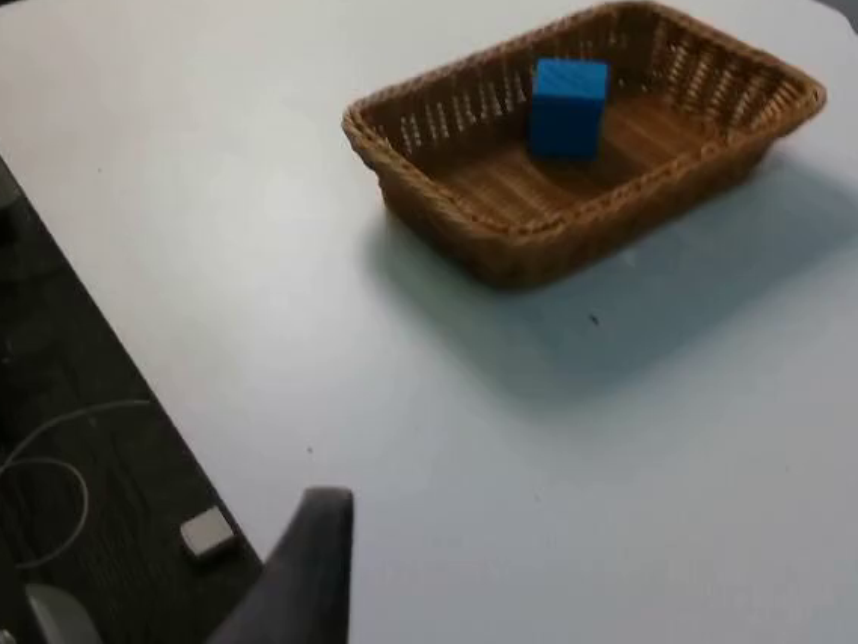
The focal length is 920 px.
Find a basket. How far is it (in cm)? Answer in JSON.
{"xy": [422, 192], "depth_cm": 55.4}
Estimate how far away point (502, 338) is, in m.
0.55
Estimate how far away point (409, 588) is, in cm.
43.7
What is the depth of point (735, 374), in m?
0.53
